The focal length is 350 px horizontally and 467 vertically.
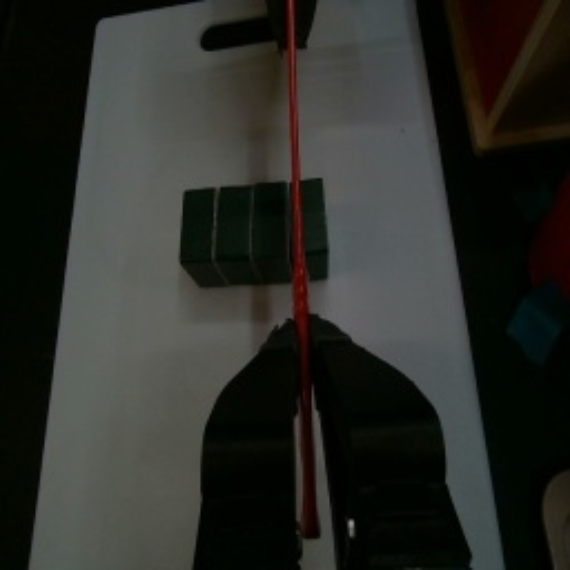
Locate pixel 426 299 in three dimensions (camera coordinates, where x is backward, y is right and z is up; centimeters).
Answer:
(-22.1, 8.9, -0.7)

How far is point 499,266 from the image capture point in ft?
0.72

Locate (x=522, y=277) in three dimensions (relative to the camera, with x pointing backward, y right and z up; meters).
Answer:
(-0.218, 0.149, 0.004)

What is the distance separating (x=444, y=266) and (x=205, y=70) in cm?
21.6

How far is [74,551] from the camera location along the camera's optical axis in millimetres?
205

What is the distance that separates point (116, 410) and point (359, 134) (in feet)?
0.72

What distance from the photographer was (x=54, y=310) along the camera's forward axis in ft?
0.80

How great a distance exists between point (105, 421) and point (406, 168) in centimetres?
23.8

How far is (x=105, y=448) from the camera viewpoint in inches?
8.57

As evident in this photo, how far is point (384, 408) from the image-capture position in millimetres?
77

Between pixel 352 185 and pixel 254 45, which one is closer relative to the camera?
pixel 352 185

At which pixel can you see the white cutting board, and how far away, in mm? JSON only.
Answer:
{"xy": [156, 379], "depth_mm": 225}

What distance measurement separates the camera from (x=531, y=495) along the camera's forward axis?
0.19m

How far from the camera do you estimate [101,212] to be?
260mm

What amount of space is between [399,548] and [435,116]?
9.59 inches

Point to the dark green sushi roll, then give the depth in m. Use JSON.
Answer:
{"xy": [252, 230], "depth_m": 0.202}

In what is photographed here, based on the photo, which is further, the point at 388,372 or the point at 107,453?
the point at 107,453

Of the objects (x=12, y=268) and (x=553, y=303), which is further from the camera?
(x=12, y=268)

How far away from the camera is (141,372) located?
8.95 inches
